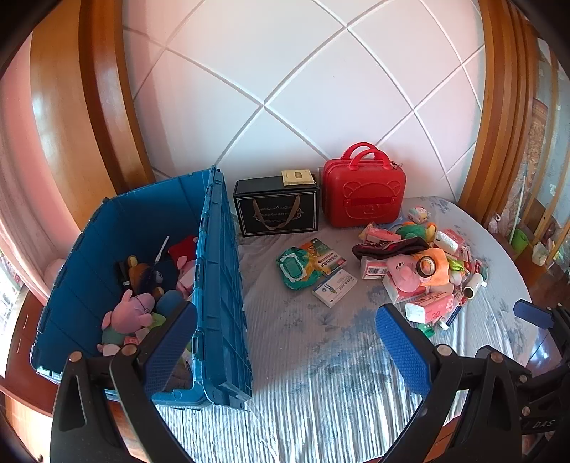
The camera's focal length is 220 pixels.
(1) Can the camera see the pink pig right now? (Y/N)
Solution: Y
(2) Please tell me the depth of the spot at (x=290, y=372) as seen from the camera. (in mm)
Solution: Depth: 445 millimeters.
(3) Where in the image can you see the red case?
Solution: (x=365, y=193)
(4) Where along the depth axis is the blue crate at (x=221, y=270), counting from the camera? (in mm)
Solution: About 331 millimeters from the camera.
